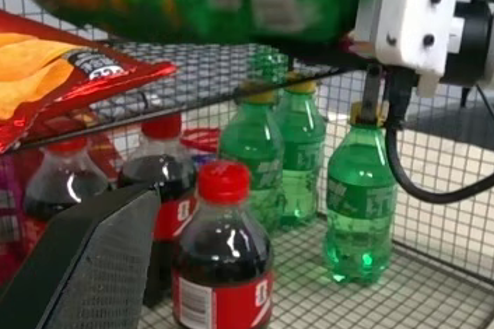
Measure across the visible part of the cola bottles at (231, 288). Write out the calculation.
Actual size ~ 5.7 cm
Opposite edges: (172, 288), (272, 288)
Apparent size = 272 - 172 = 100 px
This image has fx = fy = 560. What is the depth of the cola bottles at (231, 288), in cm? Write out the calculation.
Distance = focal length * actual size / apparent size = 560 * 5.7 / 100 = 31.9 cm
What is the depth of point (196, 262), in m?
0.30
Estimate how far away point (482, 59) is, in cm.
29.6
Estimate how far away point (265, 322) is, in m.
0.33
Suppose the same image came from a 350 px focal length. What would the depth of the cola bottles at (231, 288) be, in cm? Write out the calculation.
Distance = focal length * actual size / apparent size = 350 * 5.7 / 100 = 19.9 cm
